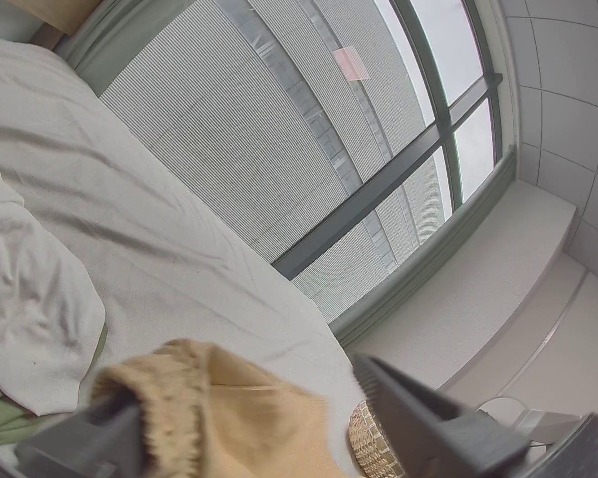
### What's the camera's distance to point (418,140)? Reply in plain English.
Its depth is about 5.0 feet.

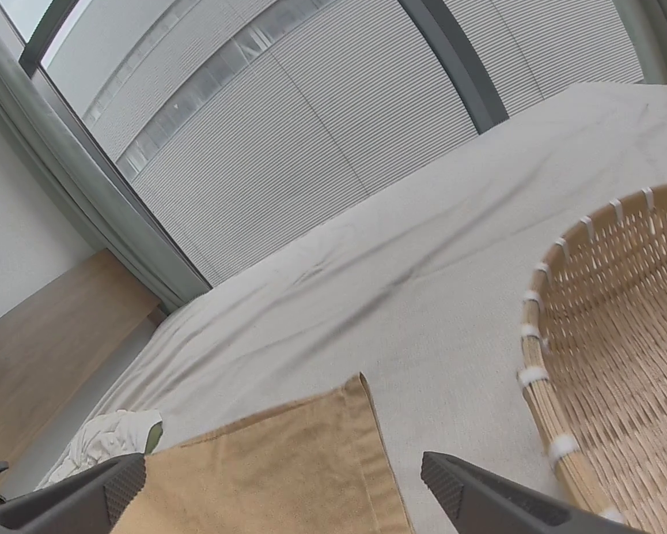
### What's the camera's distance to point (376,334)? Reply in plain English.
Its depth is about 1.2 feet.

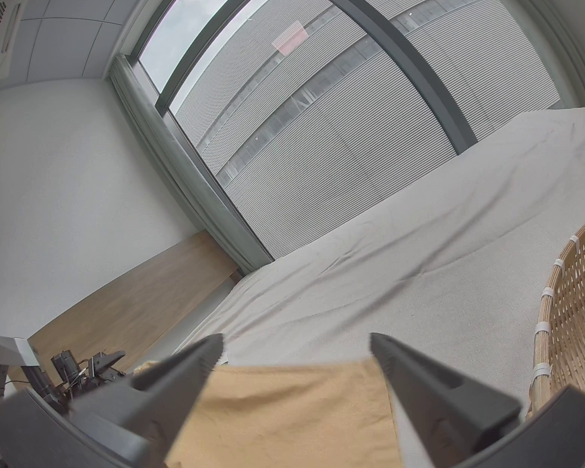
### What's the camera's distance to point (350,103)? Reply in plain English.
Its depth is about 3.0 feet.

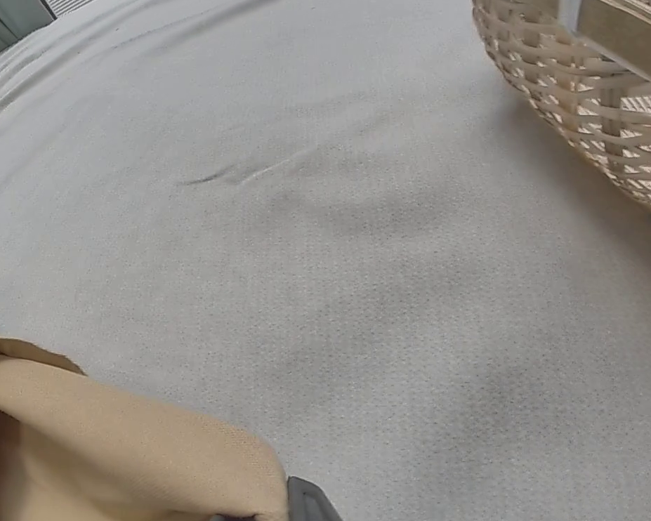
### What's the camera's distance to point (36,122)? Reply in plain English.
Its depth is about 1.1 feet.

